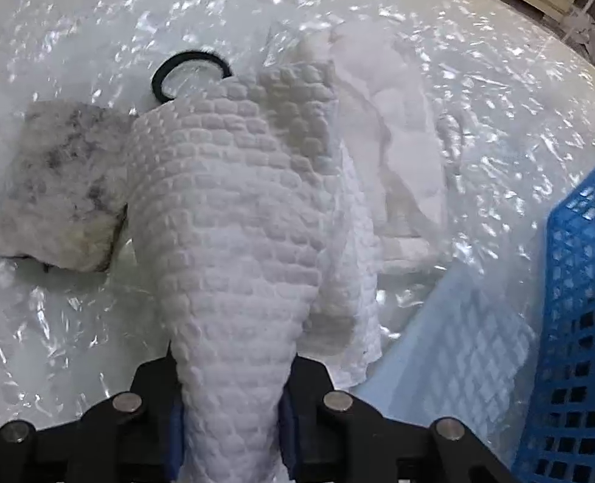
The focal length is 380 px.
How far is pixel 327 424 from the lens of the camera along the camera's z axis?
0.250ft

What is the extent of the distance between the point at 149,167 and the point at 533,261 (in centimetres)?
21.6

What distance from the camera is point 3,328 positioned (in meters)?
0.137

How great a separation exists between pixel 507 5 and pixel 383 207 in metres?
1.575

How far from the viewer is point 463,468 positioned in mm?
58

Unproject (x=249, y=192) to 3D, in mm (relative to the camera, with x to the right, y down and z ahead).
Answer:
(-12, -13, 95)

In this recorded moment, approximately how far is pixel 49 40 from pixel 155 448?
279 millimetres

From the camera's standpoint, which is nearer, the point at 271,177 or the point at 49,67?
the point at 271,177

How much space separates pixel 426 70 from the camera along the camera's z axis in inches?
9.22

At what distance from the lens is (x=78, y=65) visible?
0.194 m

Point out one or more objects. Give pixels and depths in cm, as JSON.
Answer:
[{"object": "white cloth", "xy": [228, 210], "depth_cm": 9.2}]

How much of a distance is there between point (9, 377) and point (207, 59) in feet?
0.683

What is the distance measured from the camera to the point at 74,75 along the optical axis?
19.1 centimetres

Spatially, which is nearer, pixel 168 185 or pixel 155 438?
pixel 155 438

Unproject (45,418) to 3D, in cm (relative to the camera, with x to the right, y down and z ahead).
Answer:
(-11.1, 8.4, 12.8)

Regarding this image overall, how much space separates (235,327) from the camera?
0.084 metres

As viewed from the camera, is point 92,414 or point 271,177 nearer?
point 92,414

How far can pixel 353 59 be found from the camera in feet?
0.609
